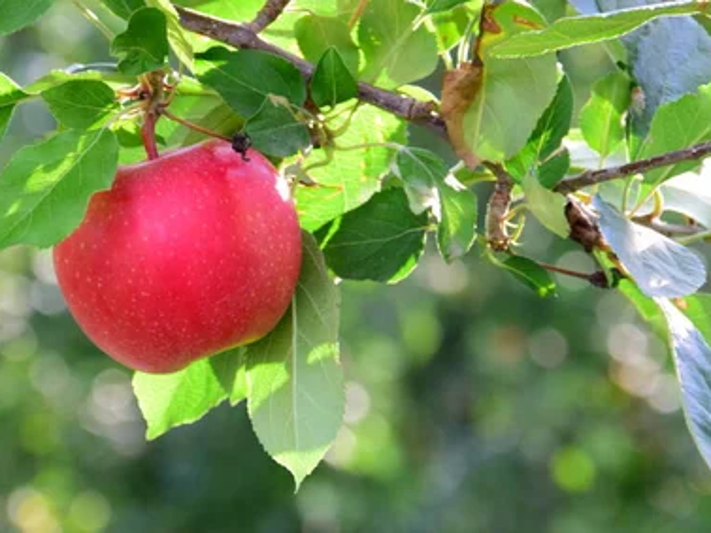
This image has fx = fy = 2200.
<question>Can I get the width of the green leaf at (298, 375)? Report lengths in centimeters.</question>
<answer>I'd estimate 3.0 cm.</answer>
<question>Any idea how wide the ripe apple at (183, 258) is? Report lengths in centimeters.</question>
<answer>Best guess: 7.6 cm.</answer>
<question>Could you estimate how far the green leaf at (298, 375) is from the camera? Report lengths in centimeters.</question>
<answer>69.0 cm.</answer>
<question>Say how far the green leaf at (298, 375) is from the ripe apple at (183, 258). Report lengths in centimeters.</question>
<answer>The distance is about 5.2 cm.</answer>
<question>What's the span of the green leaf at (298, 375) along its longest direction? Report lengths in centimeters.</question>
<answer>Around 7.7 cm long.</answer>
